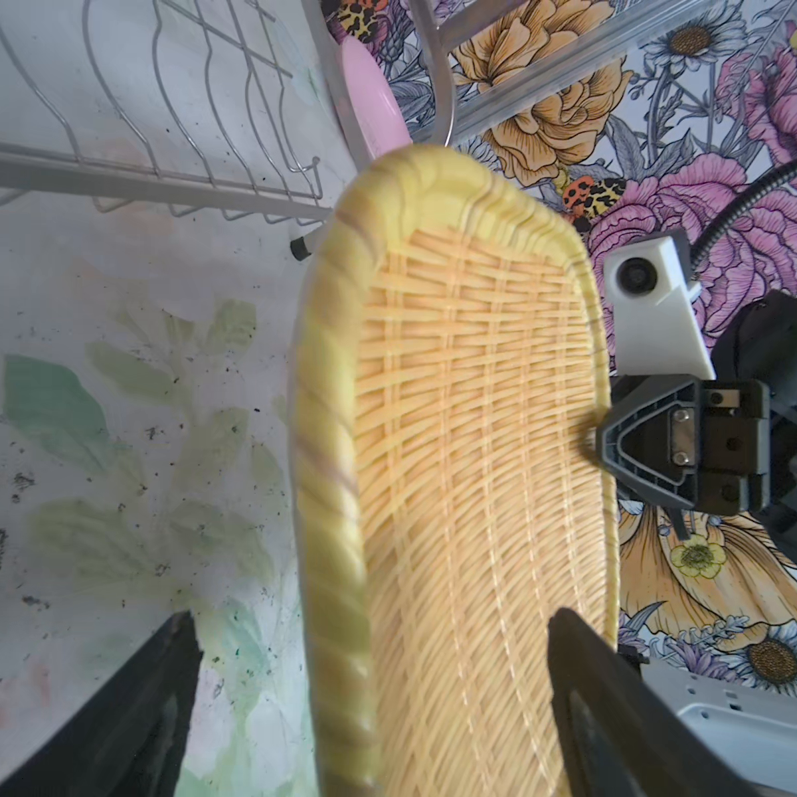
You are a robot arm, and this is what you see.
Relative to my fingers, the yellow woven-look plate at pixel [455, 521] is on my right.
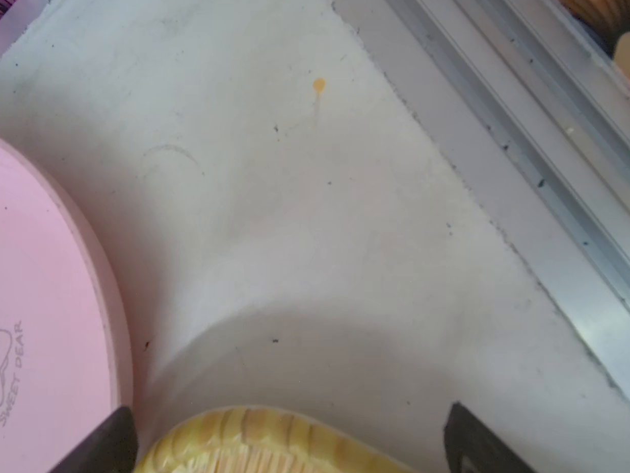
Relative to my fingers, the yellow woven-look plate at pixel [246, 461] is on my left.
